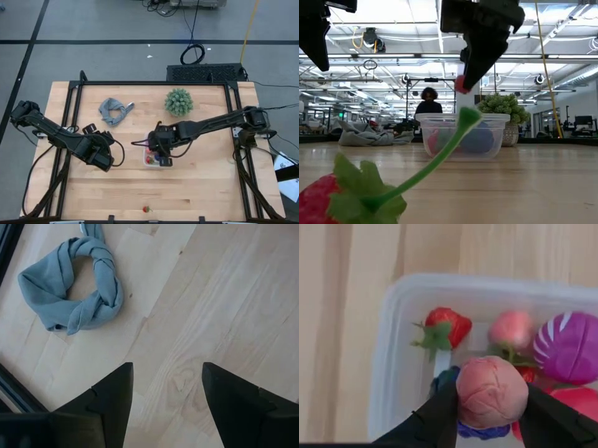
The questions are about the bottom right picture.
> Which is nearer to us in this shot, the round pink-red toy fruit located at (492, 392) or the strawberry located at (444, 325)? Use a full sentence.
The round pink-red toy fruit located at (492, 392) and the strawberry located at (444, 325) differ in depth, and the closer of them is the round pink-red toy fruit.
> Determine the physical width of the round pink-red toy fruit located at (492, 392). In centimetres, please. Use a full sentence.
The breadth of the round pink-red toy fruit located at (492, 392) is about 2.6 cm.
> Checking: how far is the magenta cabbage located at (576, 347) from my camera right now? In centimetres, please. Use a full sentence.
The magenta cabbage located at (576, 347) has a depth from the camera of 15.9 cm.
